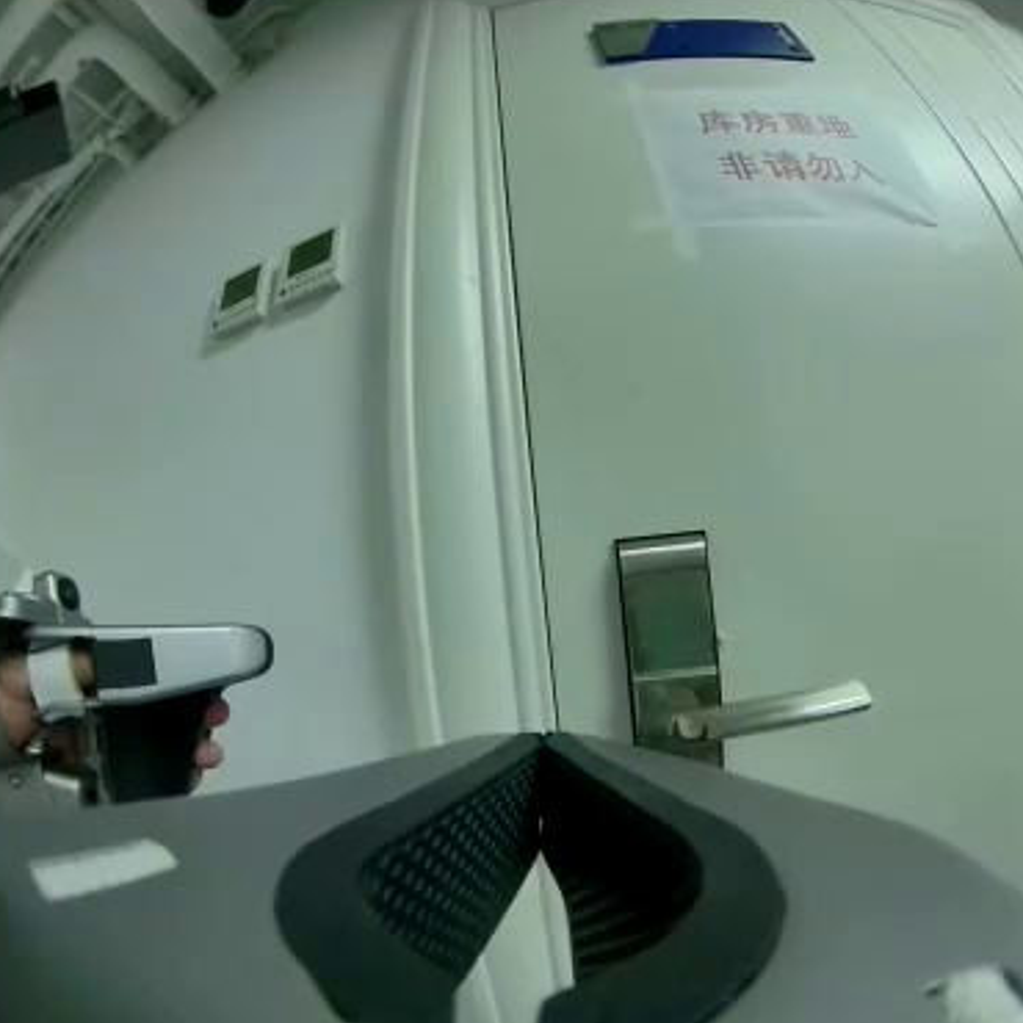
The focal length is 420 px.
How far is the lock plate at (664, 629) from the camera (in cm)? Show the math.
Physical size ≈ 6.9 cm
Edge pixels: (627, 655), (717, 646)
Size in the image = √((717 − 627)² + (655 − 646)²) = 90 px
Distance from the camera = focal length × physical size ÷ size in the image = 420 × 6.9 ÷ 90 = 32.2 cm
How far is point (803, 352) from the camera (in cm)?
30.0
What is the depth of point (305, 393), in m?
0.384
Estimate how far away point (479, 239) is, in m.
0.356
